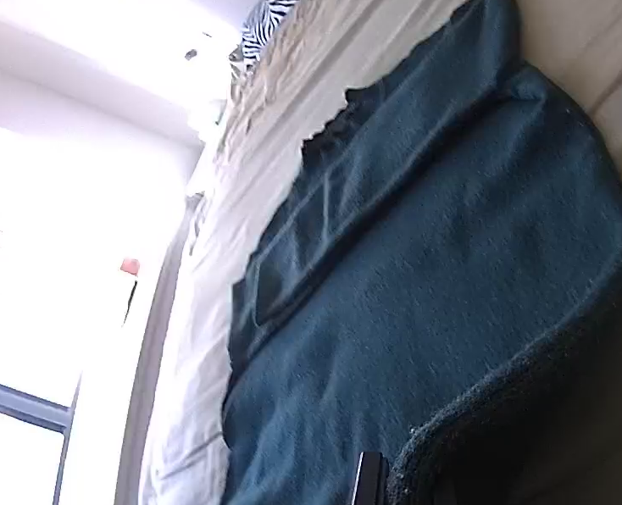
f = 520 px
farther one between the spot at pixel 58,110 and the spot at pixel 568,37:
The spot at pixel 58,110
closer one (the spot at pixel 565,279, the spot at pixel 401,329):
The spot at pixel 565,279
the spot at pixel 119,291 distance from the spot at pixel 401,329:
2.98 m
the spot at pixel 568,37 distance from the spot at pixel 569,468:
0.27 m
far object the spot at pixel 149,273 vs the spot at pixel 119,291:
The spot at pixel 119,291
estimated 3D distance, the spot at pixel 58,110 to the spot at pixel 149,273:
1.02 m
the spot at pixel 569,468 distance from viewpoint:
0.18 m
